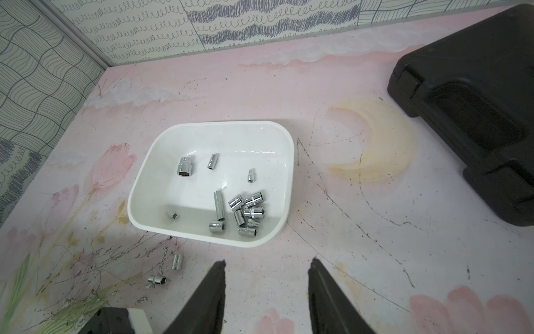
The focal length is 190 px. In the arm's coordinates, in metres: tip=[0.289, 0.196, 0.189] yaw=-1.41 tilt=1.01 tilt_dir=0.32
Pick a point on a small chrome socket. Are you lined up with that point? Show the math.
Small chrome socket: at (186, 162)
Where the gripper would land, going straight down: (297, 278)
Offset right in the image ≈ -0.187 m
Offset up in the image ≈ 0.170 m
Image right, in the arm's axes = (cos(yaw), sin(yaw)) = (cos(-1.41), sin(-1.41)) = (0.160, -0.987)
Image up, in the arm's axes = (-sin(yaw), cos(yaw)) = (0.987, 0.160)
Move = offset right × image right + offset up × image up = -0.187 × (0.160, -0.987) + 0.170 × (0.987, 0.160) = (0.138, 0.212) m
New position = tip + move = (0.289, 0.196) + (0.138, 0.212) = (0.427, 0.408) m
Length of the move = √(0.138² + 0.212²) = 0.253 m
Lined up (within 0.02 m)? 0.253 ≥ 0.02, so no
